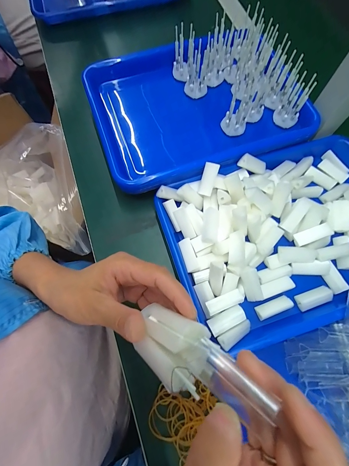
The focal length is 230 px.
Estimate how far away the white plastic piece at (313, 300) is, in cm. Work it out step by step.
Edge pixels: (297, 305), (332, 291)
Actual size ≈ 5.0 cm
Size in pixels = √((332 - 297)² + (305 - 291)²) = 38 px
Distance from the camera = focal length × actual size / size in pixels = 230 × 5.0 / 38 = 30.3 cm
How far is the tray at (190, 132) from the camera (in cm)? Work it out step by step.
Edge pixels: (108, 168), (312, 103)
Actual size ≈ 35.2 cm
Size in pixels = √((312 - 108)² + (168 - 103)²) = 214 px
Distance from the camera = focal length × actual size / size in pixels = 230 × 35.2 / 214 = 37.8 cm
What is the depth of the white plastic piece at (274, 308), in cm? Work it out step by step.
Edge pixels: (256, 314), (291, 299)
Actual size ≈ 4.9 cm
Size in pixels = √((291 - 256)² + (314 - 299)²) = 38 px
Distance from the camera = focal length × actual size / size in pixels = 230 × 4.9 / 38 = 29.7 cm
